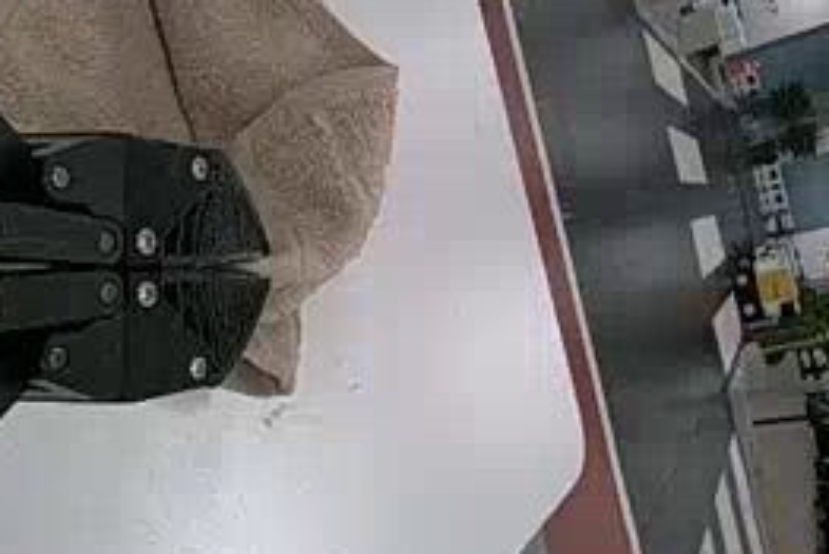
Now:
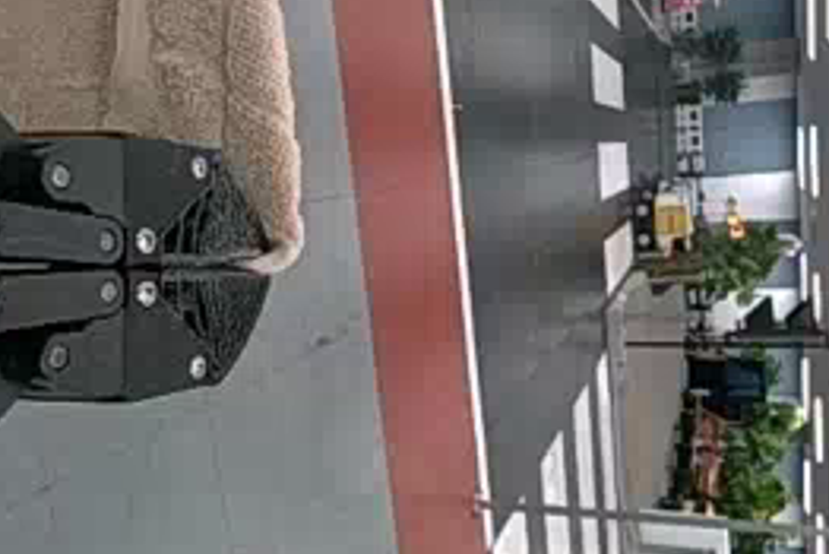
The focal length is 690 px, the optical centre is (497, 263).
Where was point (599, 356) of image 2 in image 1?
[729, 439]
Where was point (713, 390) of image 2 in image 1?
out of view
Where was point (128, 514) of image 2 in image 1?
out of view
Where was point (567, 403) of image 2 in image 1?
[709, 494]
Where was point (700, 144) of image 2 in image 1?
[785, 201]
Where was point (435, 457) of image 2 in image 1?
out of view
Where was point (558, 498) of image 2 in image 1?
out of view
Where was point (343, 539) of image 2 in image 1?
out of view
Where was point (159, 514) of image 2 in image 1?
out of view
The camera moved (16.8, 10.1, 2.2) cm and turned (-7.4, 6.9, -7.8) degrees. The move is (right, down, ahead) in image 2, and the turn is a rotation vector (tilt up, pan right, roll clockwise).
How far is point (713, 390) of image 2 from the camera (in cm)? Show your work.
Match in image 1: out of view, so can't triangulate
Depth ≈ 1282.3 cm
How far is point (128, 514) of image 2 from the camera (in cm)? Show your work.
Match in image 1: out of view, so can't triangulate
Depth ≈ 135.3 cm
